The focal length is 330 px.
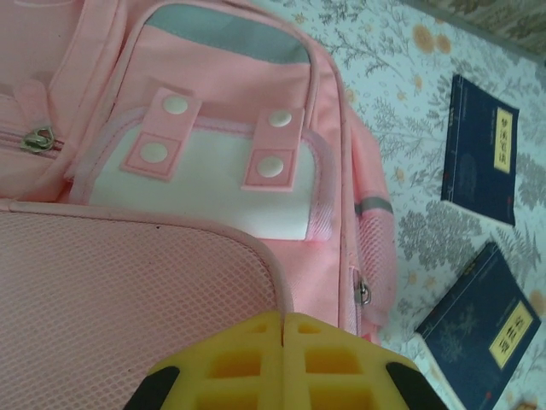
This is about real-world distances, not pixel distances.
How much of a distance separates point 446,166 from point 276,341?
418 millimetres

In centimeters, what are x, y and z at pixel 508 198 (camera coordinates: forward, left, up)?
(45.7, -32.3, 1.0)

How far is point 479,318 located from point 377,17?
15.34 inches

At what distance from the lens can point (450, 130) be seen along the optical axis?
0.432m

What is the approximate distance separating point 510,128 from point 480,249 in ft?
0.627

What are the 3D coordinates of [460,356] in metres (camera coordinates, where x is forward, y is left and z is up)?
(0.381, -0.214, -0.175)

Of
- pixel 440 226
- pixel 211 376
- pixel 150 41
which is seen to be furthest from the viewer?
pixel 440 226

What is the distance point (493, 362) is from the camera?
0.401 meters

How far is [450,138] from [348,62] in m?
0.173

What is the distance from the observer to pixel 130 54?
0.195 metres

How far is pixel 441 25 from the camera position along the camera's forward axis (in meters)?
0.460

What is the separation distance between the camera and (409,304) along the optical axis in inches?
14.50

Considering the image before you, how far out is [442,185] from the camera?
41.6 cm

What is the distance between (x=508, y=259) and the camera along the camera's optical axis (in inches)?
18.17

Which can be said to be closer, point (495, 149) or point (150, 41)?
point (150, 41)

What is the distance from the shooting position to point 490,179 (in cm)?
44.8

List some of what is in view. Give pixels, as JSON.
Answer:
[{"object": "pink mesh panel", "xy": [129, 283]}]

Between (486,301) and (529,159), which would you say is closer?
(486,301)
